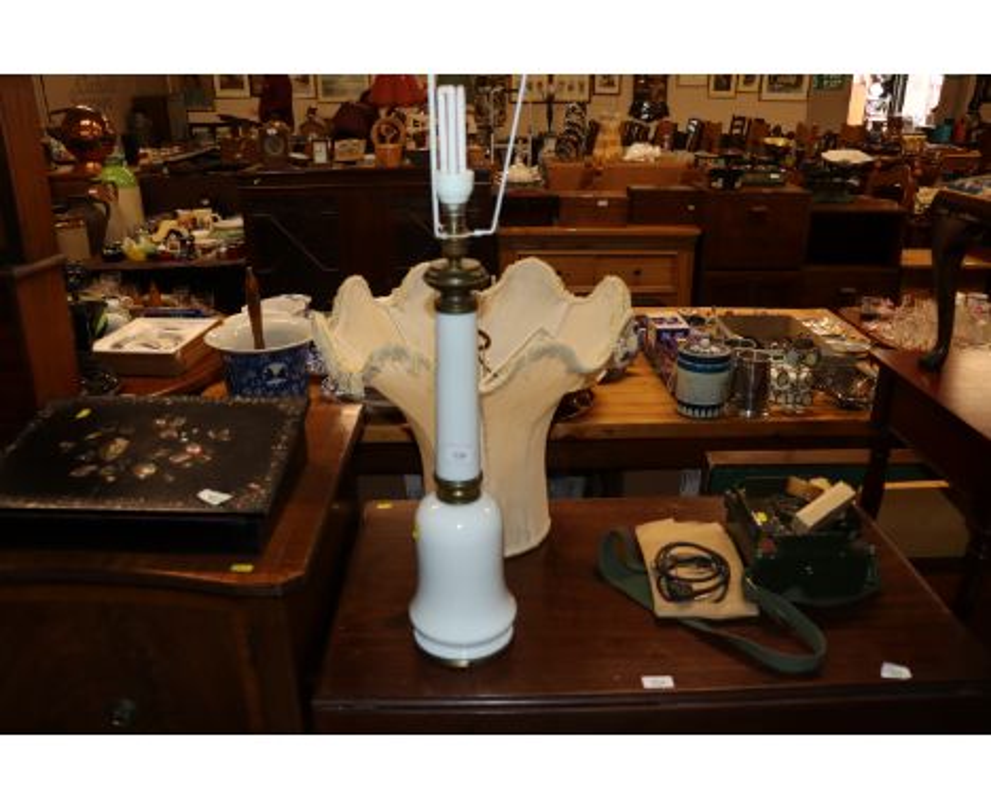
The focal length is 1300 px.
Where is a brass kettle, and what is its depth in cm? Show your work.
Position in the image: (85, 136)
Opposite edges: (64, 109), (102, 162)
Size in the image = √((102 − 64)² + (162 − 109)²) = 65 px
Real size ≈ 19.3 cm
Depth = focal length × real size / size in the image = 1300 × 19.3 / 65 = 386.0 cm
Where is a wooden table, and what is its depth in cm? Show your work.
Position in the image: (644, 428)
Opposite edges: (356, 454), (865, 411)
Size in the image = √((865 − 356)² + (454 − 411)²) = 511 px
Real size ≈ 91.0 cm
Depth = focal length × real size / size in the image = 1300 × 91.0 / 511 = 231.5 cm
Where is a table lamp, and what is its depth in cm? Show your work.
Position in the image: (460, 500)
Opposite edges: (447, 85), (464, 666)
Size in the image = √((464 − 447)² + (666 − 85)²) = 581 px
Real size ≈ 67.9 cm
Depth = focal length × real size / size in the image = 1300 × 67.9 / 581 = 151.9 cm
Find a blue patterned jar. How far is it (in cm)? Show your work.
Position in the image: (265, 361)
Opposite edges: (208, 344), (305, 367)
Size in the image = √((305 − 208)² + (367 − 344)²) = 100 px
Real size ≈ 15.6 cm
Depth = focal length × real size / size in the image = 1300 × 15.6 / 100 = 202.8 cm
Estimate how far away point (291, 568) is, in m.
1.476
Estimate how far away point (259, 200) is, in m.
3.716
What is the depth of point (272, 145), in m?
3.834
